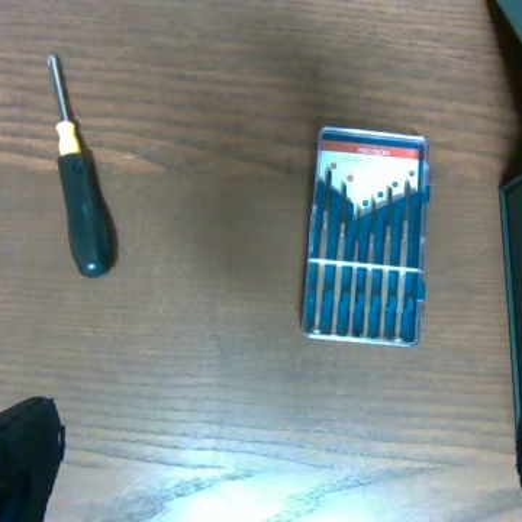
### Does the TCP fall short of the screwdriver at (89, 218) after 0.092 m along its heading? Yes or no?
yes

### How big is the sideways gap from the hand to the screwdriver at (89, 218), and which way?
12.1 cm left

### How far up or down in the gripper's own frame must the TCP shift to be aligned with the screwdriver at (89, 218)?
2.7 cm down

